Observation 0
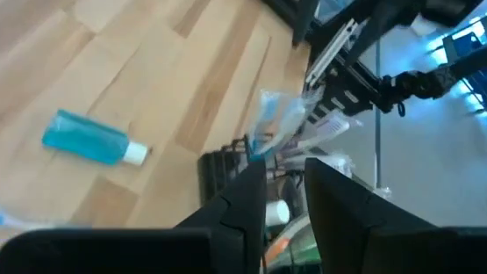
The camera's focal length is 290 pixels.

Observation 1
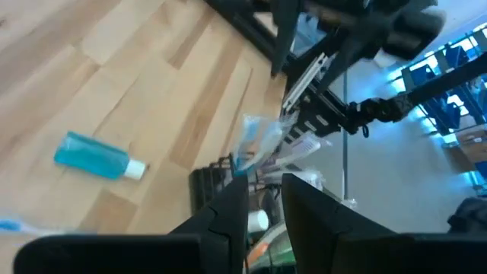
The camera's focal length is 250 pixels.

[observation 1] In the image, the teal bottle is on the left.
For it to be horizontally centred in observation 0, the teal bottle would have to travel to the right.
